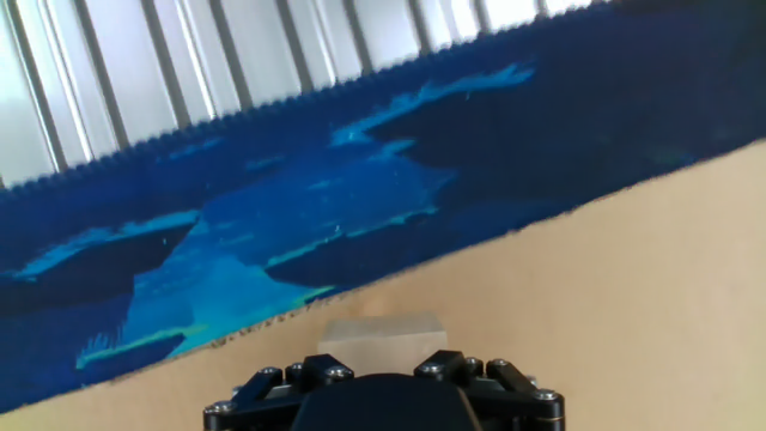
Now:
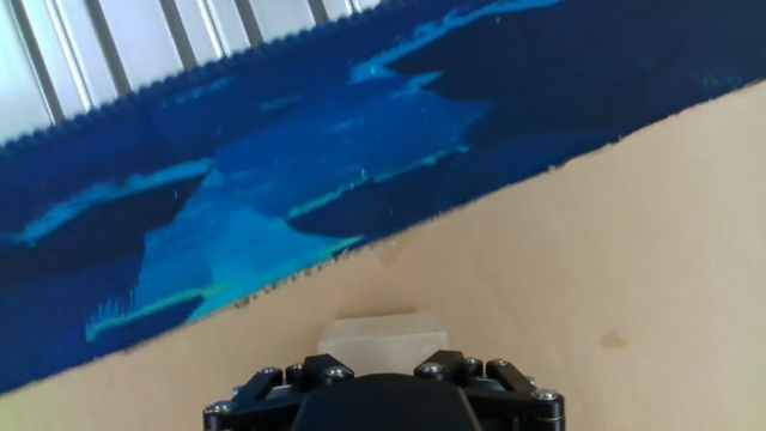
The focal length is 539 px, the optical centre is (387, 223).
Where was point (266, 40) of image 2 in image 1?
[255, 104]
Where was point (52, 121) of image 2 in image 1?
[55, 169]
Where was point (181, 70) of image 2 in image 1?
[176, 128]
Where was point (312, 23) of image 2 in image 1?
[299, 91]
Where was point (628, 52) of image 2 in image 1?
[588, 128]
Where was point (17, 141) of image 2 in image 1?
[22, 186]
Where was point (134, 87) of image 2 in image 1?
[132, 142]
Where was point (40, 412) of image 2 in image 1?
out of view
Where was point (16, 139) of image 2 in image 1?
[21, 184]
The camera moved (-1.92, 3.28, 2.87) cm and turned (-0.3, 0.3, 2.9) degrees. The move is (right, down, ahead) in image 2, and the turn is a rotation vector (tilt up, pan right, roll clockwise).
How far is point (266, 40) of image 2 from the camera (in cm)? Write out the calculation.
Match in image 1: (255, 104)
Lens distortion: small
Without the rotation = (255, 104) rotated by (0.3, -0.3, -2.9) degrees = (246, 108)
Shift in y = 108 − 40 = 68 px
Pixels from centre = 108 − 223 = -115 px
Depth = (focal length × move down − pixels from centre × move ahead) ÷ shift = (539 × 3.28 − (-115) × 2.87) ÷ 68 = (1767.92 − (-330.05)) ÷ 68 = 2097.97 ÷ 68 = 30.9 cm
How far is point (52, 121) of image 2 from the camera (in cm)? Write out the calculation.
Match in image 1: (55, 169)
Lens distortion: small
Without the rotation = (55, 169) rotated by (0.3, -0.3, -2.9) degrees = (49, 183)
Shift in y = 183 − 121 = 62 px
Pixels from centre = 183 − 223 = -40 px
Depth = (focal length × move down − pixels from centre × move ahead) ÷ shift = (539 × 3.28 − (-40) × 2.87) ÷ 62 = (1767.92 − (-114.8)) ÷ 62 = 1882.72 ÷ 62 = 30.4 cm
